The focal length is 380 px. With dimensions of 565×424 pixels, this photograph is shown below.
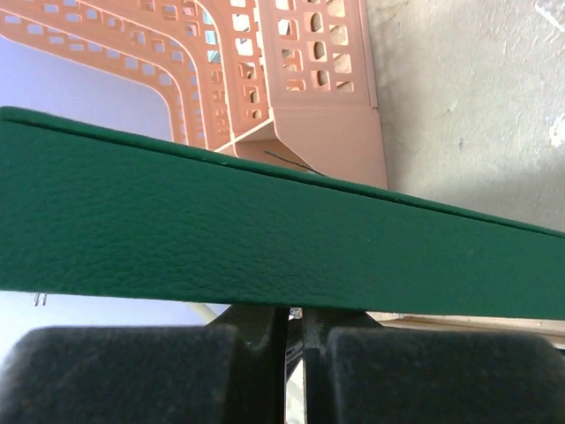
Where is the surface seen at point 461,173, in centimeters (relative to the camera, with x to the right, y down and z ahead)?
(11.0, -2.4, 23.1)

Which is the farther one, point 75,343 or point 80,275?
point 80,275

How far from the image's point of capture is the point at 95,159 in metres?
0.070

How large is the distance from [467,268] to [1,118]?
0.107 metres

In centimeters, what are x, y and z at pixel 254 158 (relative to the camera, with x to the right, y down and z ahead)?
(-2.4, -4.6, 33.3)

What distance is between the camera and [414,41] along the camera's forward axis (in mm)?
249

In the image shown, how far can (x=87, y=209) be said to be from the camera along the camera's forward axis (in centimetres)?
6.8

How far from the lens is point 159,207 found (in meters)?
0.073

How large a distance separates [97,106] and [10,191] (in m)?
0.599

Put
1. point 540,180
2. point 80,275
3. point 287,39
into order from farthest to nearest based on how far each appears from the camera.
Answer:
point 287,39 → point 540,180 → point 80,275

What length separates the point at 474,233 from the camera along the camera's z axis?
0.338 ft

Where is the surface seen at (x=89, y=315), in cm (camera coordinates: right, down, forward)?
(-29.9, 16.1, 60.2)

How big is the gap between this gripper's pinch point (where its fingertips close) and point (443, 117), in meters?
0.151

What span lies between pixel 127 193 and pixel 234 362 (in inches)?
1.78

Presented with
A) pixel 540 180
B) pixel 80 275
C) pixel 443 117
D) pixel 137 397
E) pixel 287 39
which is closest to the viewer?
pixel 137 397

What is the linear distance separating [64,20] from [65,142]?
1.468 ft

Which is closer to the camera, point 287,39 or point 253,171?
point 253,171

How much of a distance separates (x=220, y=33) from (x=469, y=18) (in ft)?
0.638

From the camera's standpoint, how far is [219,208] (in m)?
0.077

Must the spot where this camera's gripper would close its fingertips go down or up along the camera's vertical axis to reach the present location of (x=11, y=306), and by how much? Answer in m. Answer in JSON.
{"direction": "down", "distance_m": 0.118}

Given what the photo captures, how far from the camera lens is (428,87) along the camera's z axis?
24.4 centimetres

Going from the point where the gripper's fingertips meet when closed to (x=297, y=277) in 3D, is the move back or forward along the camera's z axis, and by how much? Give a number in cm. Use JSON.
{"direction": "back", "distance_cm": 6.9}

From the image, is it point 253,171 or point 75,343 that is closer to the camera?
point 75,343

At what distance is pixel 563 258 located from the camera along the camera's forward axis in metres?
0.117

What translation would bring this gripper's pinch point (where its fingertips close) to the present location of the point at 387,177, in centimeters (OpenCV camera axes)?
(7.5, -4.4, 14.1)

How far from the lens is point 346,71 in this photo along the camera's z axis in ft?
0.929
